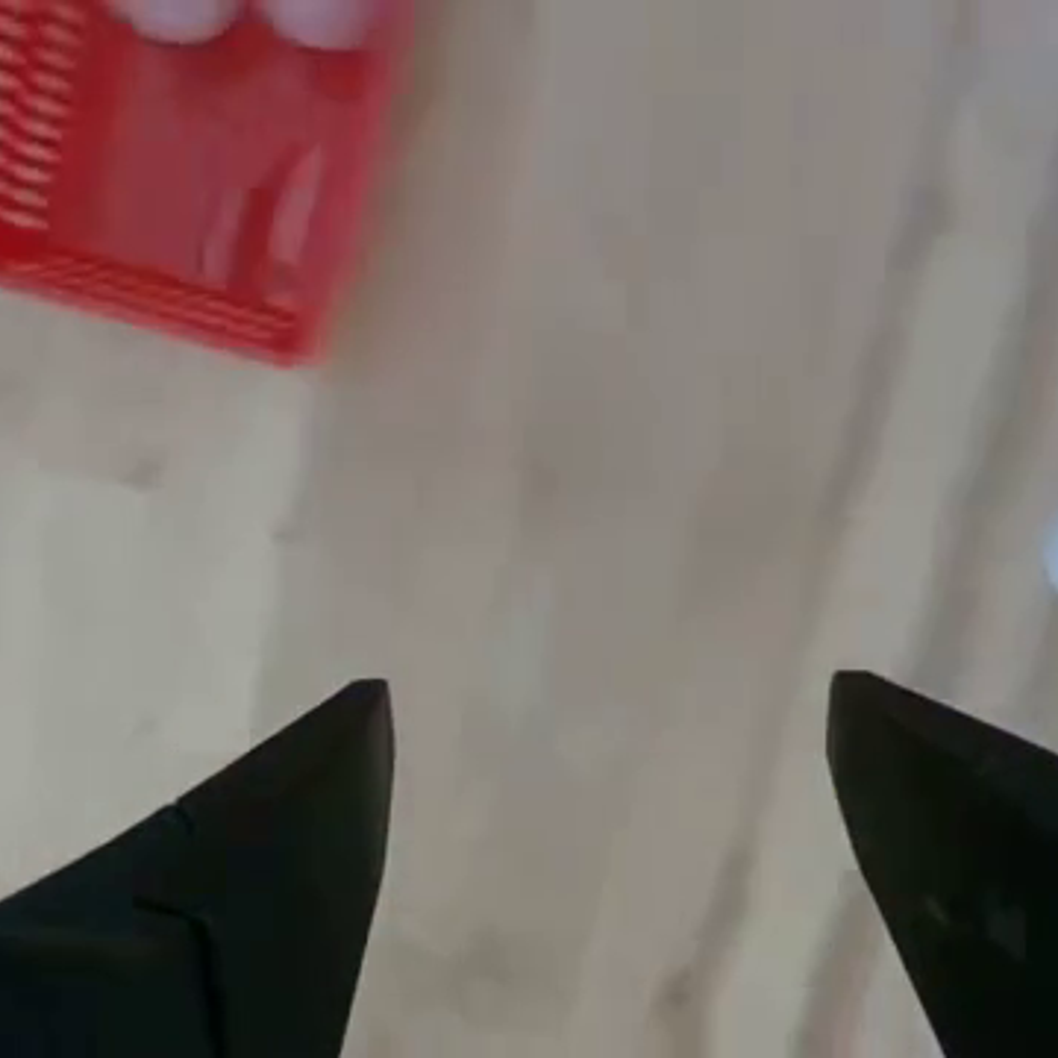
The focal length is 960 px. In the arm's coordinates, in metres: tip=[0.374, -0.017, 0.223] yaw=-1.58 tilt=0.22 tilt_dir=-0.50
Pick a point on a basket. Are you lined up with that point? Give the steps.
Basket: at (160, 160)
Where the gripper would land: (479, 494)
Offset right in the picture ≈ -0.103 m
Offset up in the picture ≈ 0.111 m
Picture right, in the arm's axes = (cos(yaw), sin(yaw)) = (cos(-1.58), sin(-1.58)) = (-0.009, -1.000)
Picture up, in the arm's axes = (-sin(yaw), cos(yaw)) = (1.000, -0.009)
Move = offset right × picture right + offset up × picture up = -0.103 × (-0.009, -1.000) + 0.111 × (1.000, -0.009) = (0.112, 0.102) m
Target = tip + move = (0.374, -0.017) + (0.112, 0.102) = (0.486, 0.085) m
Length of the move = √(0.112² + 0.102²) = 0.151 m
Lined up (within 0.02 m)? 0.151 ≥ 0.02, so no
